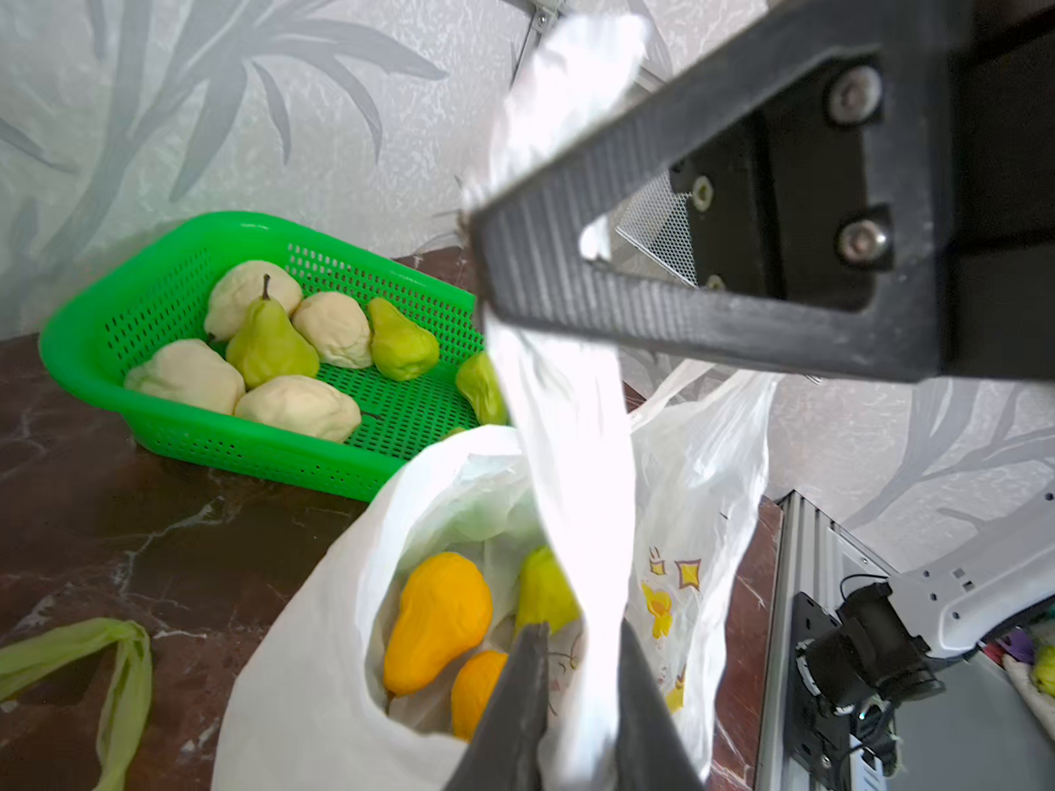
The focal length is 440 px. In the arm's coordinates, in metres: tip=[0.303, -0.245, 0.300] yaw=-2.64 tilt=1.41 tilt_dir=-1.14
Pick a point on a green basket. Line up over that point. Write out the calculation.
Green basket: at (119, 322)
Where the gripper would land: below the image
Error right in the image ≈ -0.283 m
Error up in the image ≈ 0.247 m
Image right, in the arm's axes = (cos(yaw), sin(yaw)) = (cos(-2.64), sin(-2.64)) = (-0.877, -0.481)
Image up, in the arm's axes = (-sin(yaw), cos(yaw)) = (0.481, -0.877)
Move = error right × image right + error up × image up = -0.283 × (-0.877, -0.481) + 0.247 × (0.481, -0.877) = (0.367, -0.080) m
Goal = tip + move = (0.303, -0.245) + (0.367, -0.080) = (0.670, -0.325) m
Distance to move = √(0.367² + (-0.080)²) = 0.376 m
Lined up before moving (within 0.02 m)? 0.376 ≥ 0.02, so no
